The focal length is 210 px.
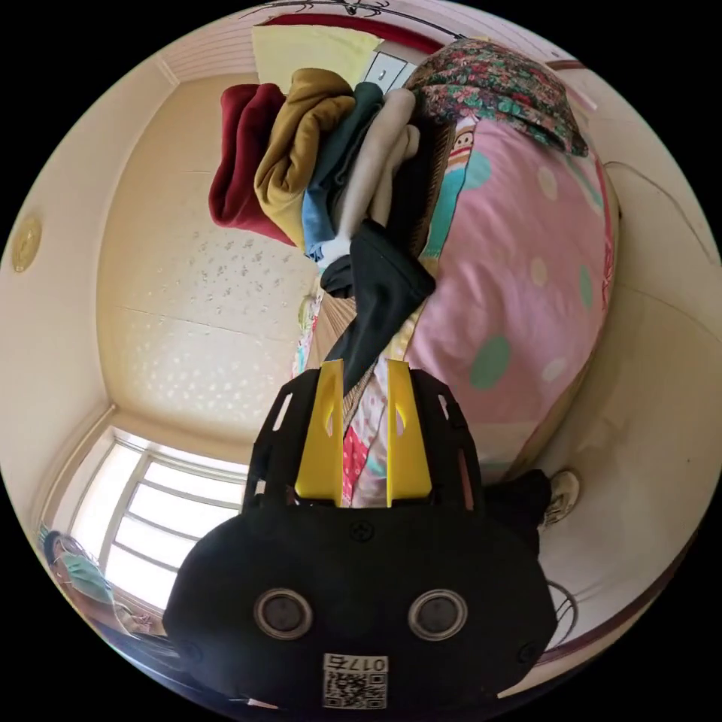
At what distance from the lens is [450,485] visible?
60mm

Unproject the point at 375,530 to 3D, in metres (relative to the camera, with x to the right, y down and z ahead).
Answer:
(0.004, 0.041, 0.045)

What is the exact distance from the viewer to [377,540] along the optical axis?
0.140ft

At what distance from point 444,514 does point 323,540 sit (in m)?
0.03

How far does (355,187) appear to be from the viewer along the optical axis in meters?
0.21

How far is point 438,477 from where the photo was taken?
0.205 feet

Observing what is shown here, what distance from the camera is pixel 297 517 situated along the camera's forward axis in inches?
1.85

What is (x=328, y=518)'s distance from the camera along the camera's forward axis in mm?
47

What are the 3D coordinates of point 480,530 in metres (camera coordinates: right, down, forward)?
(0.033, 0.044, 0.042)

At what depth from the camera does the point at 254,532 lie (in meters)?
0.04

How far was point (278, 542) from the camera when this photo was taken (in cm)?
4.1

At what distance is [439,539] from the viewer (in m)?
0.04

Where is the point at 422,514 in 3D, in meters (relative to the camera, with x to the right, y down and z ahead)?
(0.016, 0.039, 0.048)
